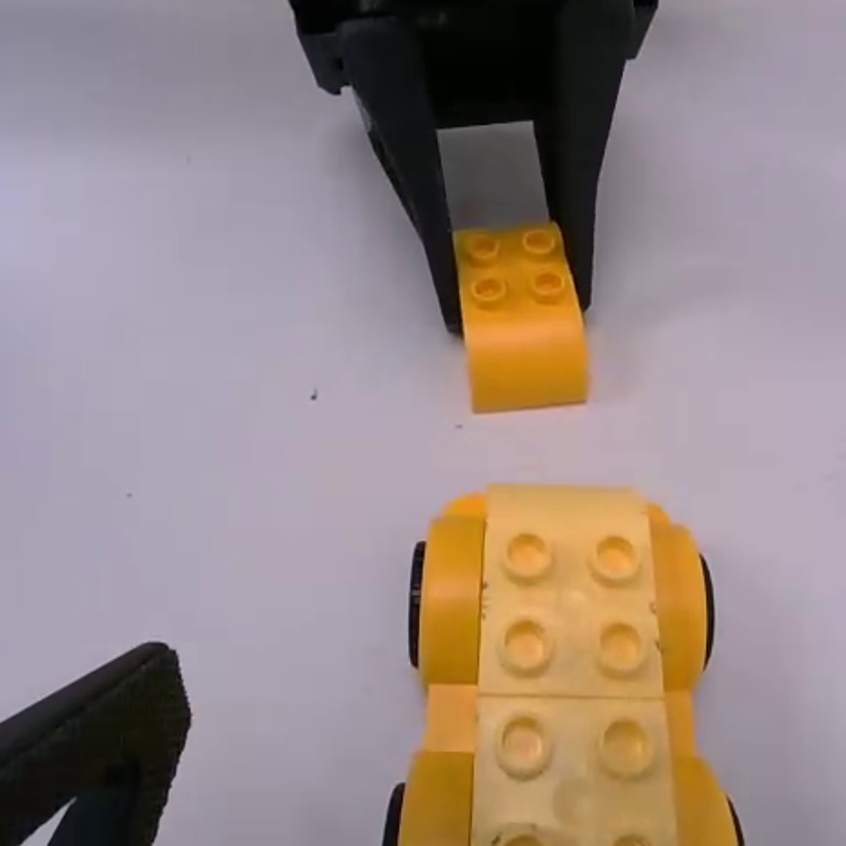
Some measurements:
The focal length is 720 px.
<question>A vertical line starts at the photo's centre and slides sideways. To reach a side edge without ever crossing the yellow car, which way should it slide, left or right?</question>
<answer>left</answer>
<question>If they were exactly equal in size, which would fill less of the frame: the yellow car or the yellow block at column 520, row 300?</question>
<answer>the yellow block</answer>
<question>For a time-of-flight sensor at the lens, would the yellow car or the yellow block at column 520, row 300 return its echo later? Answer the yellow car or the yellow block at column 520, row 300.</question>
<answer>the yellow block</answer>
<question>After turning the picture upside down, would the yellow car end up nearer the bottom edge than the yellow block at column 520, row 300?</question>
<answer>no</answer>
